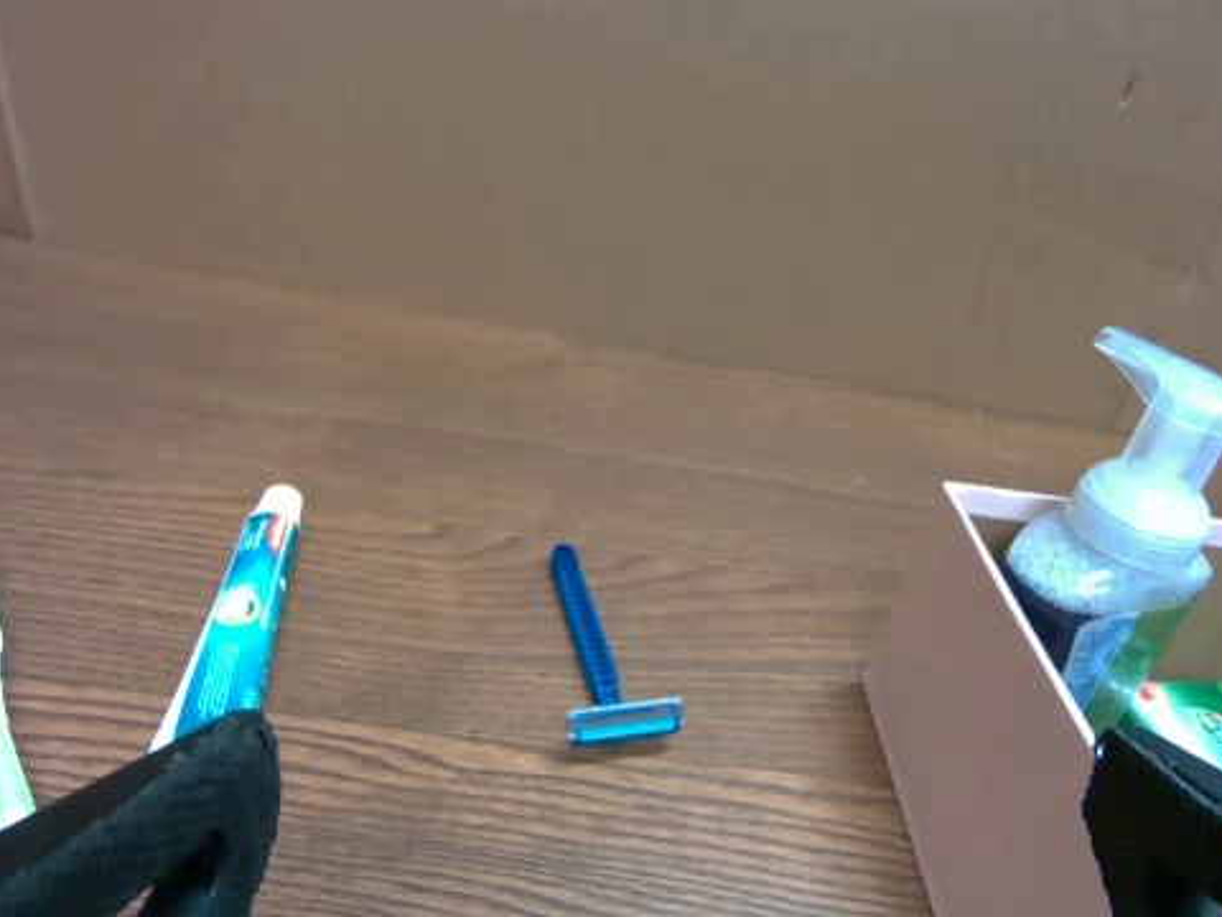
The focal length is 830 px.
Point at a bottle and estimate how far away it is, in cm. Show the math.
Location: (1108, 571)
Edge pixels: (1061, 509), (1211, 572)
Span in pixels = √((1211 − 1061)² + (572 − 509)²) = 163 px
True span ≈ 5.4 cm
Distance from the camera = focal length × true span ÷ span in pixels = 830 × 5.4 ÷ 163 = 27.5 cm
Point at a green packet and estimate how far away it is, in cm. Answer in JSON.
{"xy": [1187, 711], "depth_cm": 33.3}
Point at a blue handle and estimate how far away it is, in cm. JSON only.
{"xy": [581, 615], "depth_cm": 35.1}
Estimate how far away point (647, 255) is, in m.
0.583
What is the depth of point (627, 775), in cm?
29.4
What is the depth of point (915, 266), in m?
0.585
